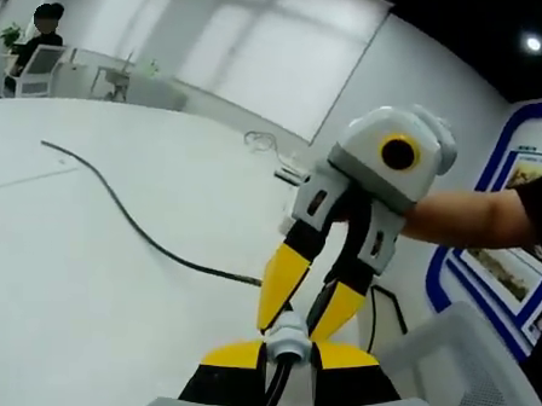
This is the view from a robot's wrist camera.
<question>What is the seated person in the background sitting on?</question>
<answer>A white chair</answer>
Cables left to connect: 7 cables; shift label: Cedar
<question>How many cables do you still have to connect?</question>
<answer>You still have 7 cables left to connect.</answer>
<question>More than 200 mm between the camera and the point at column 116, row 169?</question>
<answer>yes</answer>
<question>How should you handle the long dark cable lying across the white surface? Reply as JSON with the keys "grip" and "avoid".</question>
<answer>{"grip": "firm but gentle", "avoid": "sharp bends and hard tugging"}</answer>
<question>How far from the camera would you say the point at column 292, row 125 is (millimeters)? Digits only.</question>
<answer>2292</answer>
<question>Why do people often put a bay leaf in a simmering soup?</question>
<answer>To add flavour</answer>
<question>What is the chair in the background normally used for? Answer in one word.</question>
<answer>Sitting</answer>
<question>The point at column 288, row 338: more than 80 mm from the lens or not?</question>
<answer>yes</answer>
